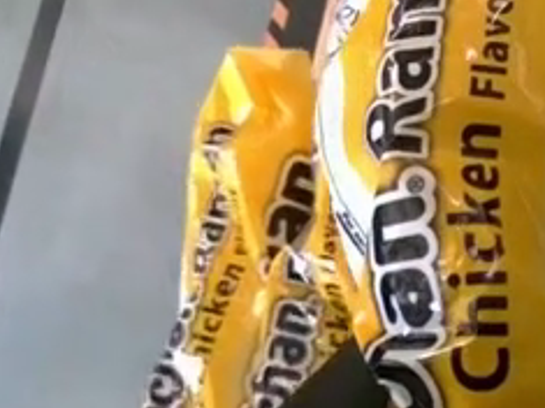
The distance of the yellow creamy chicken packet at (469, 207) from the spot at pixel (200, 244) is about 10 cm.
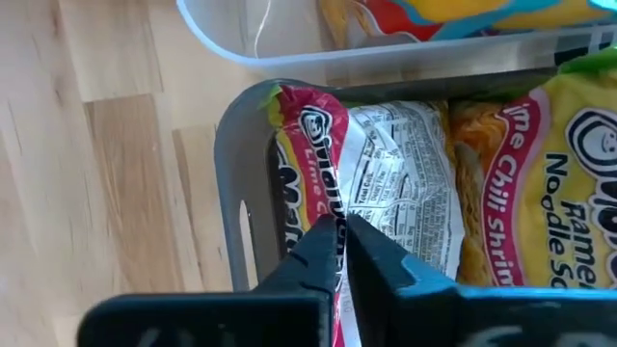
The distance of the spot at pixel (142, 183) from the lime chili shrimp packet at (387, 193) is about 14 cm.
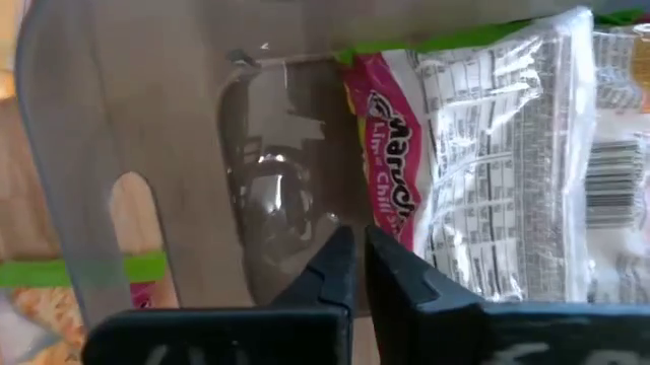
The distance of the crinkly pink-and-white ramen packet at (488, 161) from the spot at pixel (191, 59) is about 12 cm.
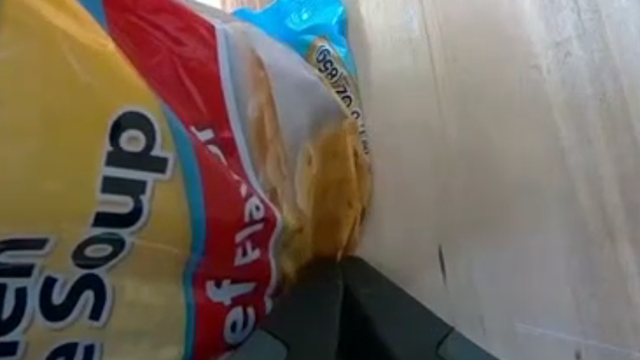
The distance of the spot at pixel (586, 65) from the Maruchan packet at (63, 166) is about 8 cm.
